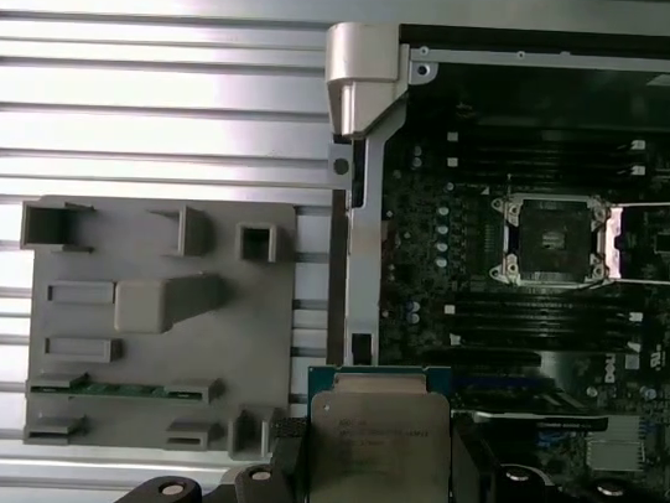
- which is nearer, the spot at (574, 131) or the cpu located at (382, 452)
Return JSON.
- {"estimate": "cpu located at (382, 452)"}
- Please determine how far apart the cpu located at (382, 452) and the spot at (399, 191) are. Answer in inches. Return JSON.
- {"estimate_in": 11}
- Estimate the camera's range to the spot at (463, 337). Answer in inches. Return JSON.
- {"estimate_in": 15}
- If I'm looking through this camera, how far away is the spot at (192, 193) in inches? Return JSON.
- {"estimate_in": 17}
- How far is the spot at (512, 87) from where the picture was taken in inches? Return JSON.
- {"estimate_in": 11}
